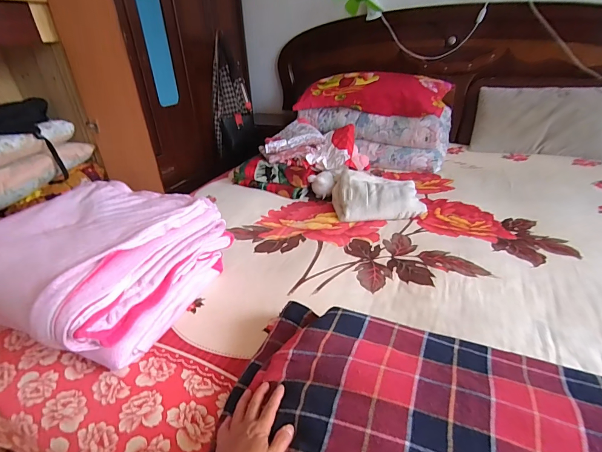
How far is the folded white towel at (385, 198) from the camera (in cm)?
128.3
